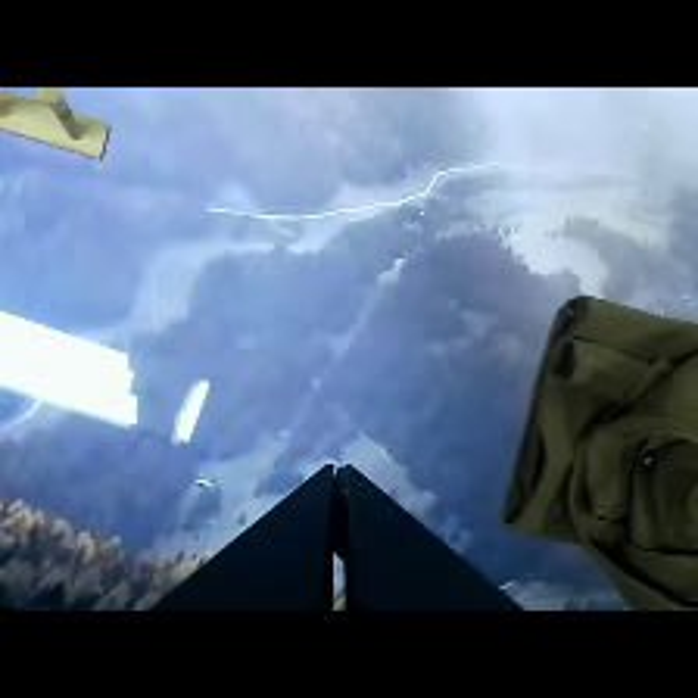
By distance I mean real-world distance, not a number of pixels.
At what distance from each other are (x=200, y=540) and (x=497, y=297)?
0.26 m

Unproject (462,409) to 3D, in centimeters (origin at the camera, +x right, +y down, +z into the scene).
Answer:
(9.4, 3.2, 51.8)

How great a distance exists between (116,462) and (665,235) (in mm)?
415

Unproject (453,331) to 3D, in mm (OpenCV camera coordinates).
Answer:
(88, -22, 516)

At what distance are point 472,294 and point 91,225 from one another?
0.26 meters

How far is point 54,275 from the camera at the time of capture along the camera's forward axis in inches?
18.19

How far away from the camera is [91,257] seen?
1.530ft

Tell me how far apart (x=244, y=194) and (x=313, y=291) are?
77mm

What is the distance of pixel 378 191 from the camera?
19.71 inches

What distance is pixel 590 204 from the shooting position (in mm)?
530

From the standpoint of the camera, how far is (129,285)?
472mm

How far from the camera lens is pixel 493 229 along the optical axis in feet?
1.70

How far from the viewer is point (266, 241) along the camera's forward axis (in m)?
0.49

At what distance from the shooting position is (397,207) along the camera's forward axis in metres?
0.50

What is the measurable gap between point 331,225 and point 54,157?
7.01 inches

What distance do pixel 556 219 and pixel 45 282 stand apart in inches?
13.59

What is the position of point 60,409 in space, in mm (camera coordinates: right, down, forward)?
(-164, 29, 464)

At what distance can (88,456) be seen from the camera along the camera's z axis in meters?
0.47
